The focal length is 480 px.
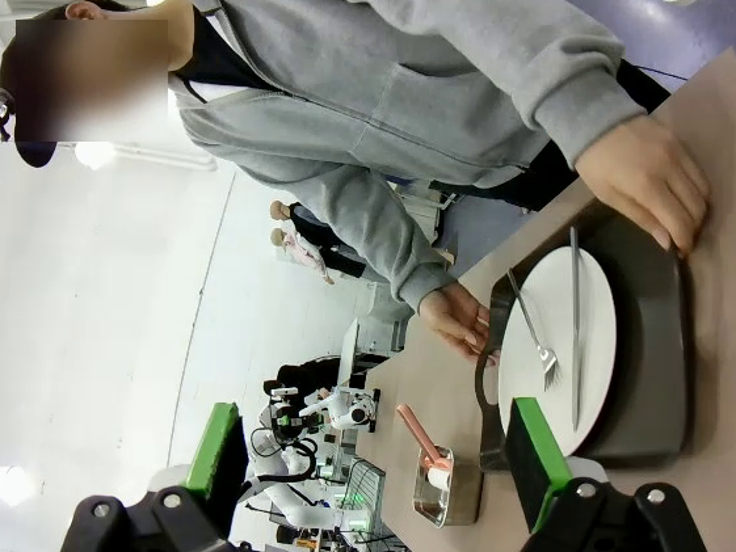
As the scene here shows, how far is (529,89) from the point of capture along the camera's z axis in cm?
36.1

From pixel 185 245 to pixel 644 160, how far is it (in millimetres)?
5050

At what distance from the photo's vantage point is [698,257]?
1.106 ft

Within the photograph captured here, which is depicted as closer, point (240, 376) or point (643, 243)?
point (643, 243)

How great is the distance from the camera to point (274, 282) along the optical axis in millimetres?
5157

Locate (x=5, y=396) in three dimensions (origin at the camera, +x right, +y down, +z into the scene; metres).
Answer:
(-3.754, 1.217, 3.791)

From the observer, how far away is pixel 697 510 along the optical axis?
267 mm

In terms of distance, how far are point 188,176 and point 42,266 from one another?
75.78 inches

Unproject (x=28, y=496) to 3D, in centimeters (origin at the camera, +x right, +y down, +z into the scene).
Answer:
(-352.3, 223.1, 361.9)

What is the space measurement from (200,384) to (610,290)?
15.673ft

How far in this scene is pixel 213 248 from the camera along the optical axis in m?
4.982

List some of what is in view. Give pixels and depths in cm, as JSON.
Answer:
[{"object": "plate", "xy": [555, 342], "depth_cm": 53.2}]

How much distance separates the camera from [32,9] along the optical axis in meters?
2.964

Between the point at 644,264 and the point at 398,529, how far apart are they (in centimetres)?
88.6

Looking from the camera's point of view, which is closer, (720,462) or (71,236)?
(720,462)

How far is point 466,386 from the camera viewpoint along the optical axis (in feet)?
2.721

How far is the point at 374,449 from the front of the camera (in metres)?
2.433

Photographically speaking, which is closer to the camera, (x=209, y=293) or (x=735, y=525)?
(x=735, y=525)
